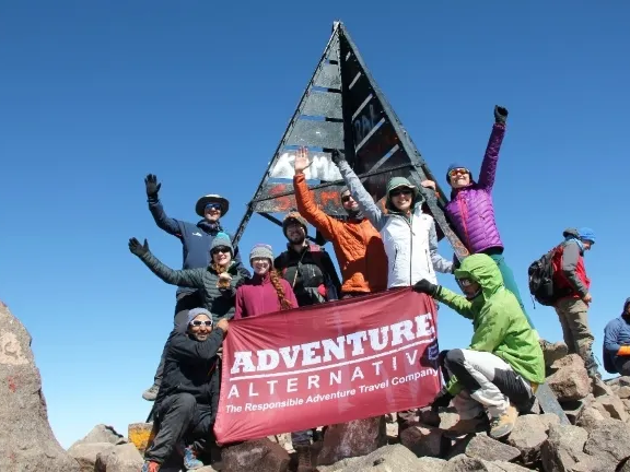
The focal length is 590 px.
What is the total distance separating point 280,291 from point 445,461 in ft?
8.82

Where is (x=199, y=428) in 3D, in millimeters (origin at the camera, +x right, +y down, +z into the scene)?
(-1209, 2022, 6177)

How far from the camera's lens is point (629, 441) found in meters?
5.04

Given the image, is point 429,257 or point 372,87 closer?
point 429,257

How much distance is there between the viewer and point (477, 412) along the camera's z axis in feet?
19.0

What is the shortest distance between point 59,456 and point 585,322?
7215 mm

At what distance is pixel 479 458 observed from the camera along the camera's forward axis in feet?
16.3

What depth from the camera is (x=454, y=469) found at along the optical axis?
488 centimetres

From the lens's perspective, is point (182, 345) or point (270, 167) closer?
point (182, 345)

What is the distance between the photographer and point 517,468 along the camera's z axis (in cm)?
488

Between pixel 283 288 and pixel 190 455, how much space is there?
2.08 m

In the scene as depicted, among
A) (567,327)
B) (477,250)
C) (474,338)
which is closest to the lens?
(474,338)

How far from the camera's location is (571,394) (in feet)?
22.3

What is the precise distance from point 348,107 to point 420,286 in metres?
4.80

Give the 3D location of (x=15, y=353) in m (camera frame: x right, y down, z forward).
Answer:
(-3.13, 1.23, 6.15)

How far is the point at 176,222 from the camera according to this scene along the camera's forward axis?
8.27 m

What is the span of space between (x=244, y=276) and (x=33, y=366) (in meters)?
2.63

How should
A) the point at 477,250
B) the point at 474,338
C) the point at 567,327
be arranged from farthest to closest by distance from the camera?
the point at 567,327 > the point at 477,250 > the point at 474,338

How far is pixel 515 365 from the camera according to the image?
5.73 m

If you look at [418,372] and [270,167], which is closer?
[418,372]

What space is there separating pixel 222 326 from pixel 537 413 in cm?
342

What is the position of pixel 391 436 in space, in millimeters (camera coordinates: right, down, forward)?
(868, 2292, 6761)

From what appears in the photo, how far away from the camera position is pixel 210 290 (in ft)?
23.6
